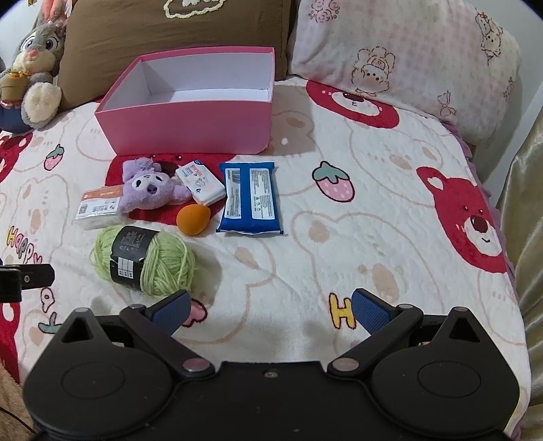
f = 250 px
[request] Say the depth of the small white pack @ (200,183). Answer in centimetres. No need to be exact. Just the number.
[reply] 35
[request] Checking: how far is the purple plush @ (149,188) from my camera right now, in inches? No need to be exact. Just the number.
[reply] 13
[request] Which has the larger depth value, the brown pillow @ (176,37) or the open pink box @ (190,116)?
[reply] brown pillow
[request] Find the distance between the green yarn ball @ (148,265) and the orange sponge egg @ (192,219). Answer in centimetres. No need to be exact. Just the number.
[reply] 10
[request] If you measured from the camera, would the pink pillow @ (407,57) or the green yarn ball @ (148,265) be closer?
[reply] green yarn ball
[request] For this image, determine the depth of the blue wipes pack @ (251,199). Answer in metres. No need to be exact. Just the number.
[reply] 0.35
